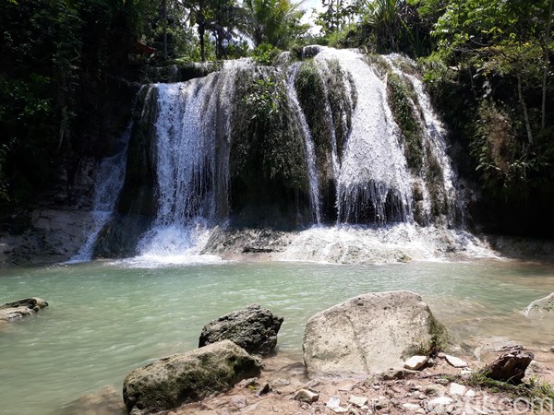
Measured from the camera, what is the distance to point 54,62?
47.0 ft

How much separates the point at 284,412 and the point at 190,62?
833 inches

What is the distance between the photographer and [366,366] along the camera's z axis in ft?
10.8

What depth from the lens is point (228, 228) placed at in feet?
44.9

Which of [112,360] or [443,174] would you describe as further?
[443,174]

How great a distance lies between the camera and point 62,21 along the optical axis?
14.8 meters

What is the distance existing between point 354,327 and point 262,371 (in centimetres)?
91

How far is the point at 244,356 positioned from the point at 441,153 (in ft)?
42.1

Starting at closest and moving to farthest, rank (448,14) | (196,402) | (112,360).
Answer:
1. (196,402)
2. (112,360)
3. (448,14)

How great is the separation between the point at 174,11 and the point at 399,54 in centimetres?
1826

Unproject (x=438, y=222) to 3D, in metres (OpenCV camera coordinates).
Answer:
(5.12, 0.48, 12.88)

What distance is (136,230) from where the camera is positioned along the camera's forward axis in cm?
1409

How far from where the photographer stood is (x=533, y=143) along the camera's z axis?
39.4 ft

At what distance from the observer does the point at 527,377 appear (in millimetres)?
2748

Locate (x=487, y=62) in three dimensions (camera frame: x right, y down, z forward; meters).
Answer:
(7.31, -5.04, 14.05)

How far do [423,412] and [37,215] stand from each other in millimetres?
14290

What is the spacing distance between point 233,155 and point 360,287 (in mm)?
8907

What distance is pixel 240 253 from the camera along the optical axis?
40.3 feet

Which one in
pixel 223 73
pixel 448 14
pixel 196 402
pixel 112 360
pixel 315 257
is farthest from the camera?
pixel 223 73

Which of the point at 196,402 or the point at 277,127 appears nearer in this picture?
the point at 196,402

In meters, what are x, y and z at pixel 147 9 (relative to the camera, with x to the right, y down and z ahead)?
(-6.17, -9.43, 19.30)

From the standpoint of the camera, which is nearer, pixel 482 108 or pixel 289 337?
pixel 289 337

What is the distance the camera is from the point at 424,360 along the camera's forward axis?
3.13m
